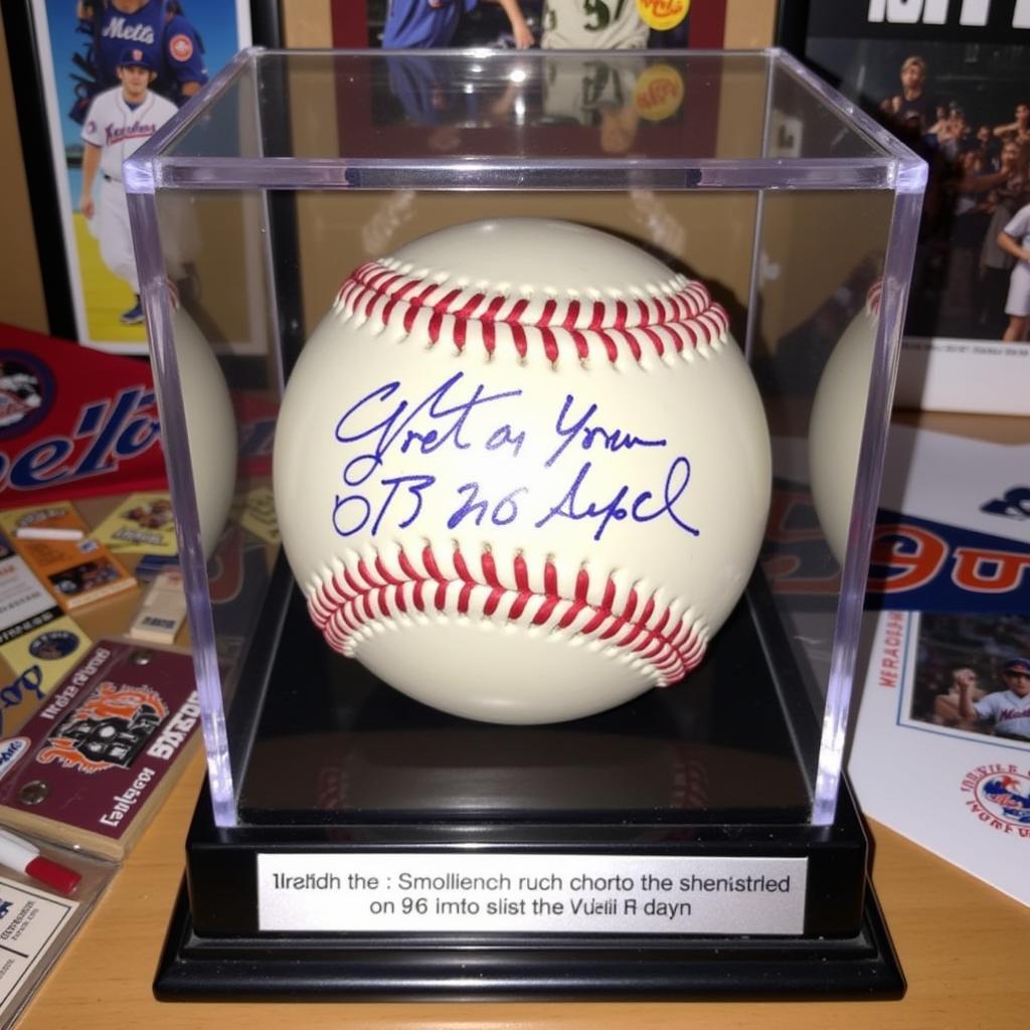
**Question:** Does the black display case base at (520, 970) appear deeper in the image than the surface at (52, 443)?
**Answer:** No.

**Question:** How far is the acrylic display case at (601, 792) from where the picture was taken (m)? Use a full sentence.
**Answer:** Relative to the camera, the acrylic display case at (601, 792) sits at a depth of 0.275 m.

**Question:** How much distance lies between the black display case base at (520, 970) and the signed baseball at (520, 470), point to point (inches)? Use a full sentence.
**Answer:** Taking depth into account, the black display case base at (520, 970) and the signed baseball at (520, 470) are 2.9 in apart.

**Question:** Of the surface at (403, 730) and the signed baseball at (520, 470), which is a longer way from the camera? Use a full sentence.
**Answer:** For the surface at (403, 730) versus the signed baseball at (520, 470), the deeper object is the surface at (403, 730).

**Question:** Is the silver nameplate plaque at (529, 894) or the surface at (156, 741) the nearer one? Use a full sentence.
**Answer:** Out of the silver nameplate plaque at (529, 894) and the surface at (156, 741), closest to the camera is the silver nameplate plaque at (529, 894).

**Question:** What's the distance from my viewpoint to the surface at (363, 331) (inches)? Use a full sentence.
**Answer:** The range from the camera to the surface at (363, 331) is 10.3 in.

